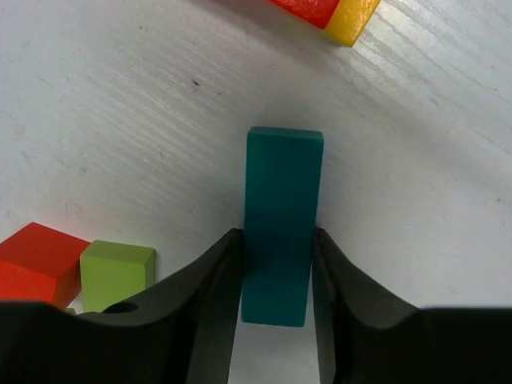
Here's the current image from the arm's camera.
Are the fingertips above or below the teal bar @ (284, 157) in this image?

Below.

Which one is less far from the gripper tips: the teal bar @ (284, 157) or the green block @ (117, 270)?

The teal bar.

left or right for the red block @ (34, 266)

Left.

